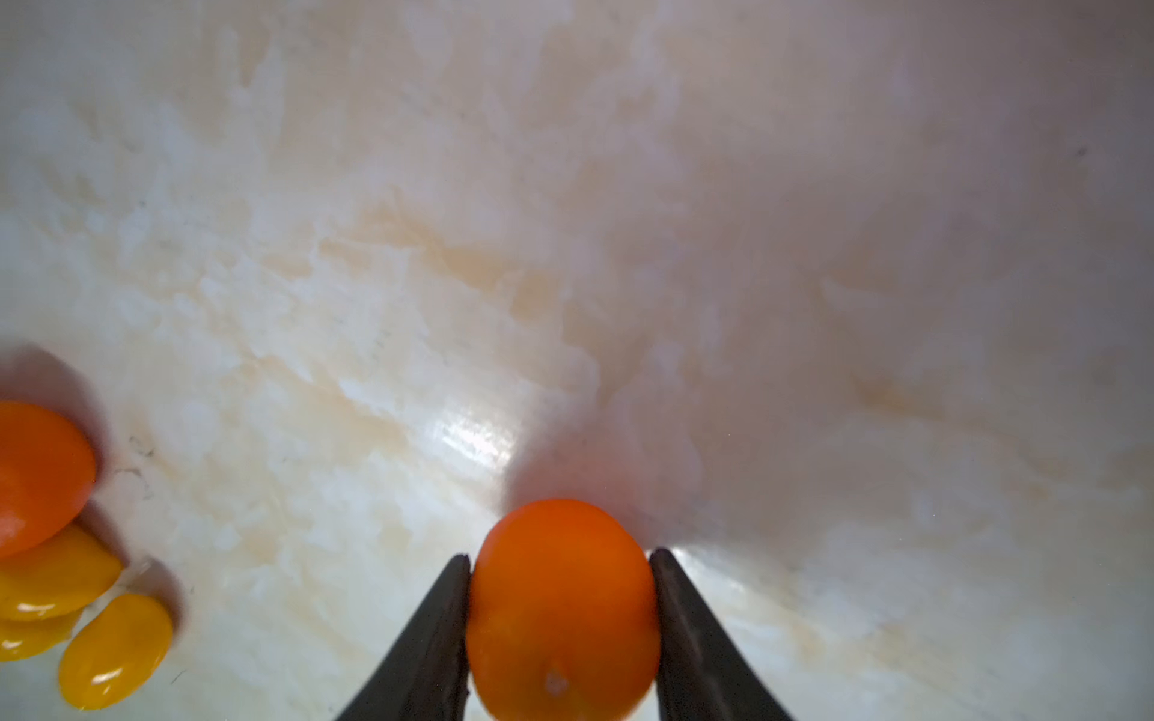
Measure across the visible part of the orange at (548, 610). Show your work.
Real span ≈ 3.6 cm
Edges: (469, 610), (656, 610)
Apparent span = 656 - 469 = 187 px
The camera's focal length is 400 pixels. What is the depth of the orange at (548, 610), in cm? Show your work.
Distance from the camera = focal length × real span / apparent span = 400 × 3.6 / 187 = 7.7 cm
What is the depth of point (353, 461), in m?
0.114
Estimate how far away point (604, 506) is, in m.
0.101
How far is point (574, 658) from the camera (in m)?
0.071
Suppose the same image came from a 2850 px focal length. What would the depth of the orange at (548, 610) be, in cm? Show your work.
Distance from the camera = focal length × real span / apparent span = 2850 × 3.6 / 187 = 54.9 cm
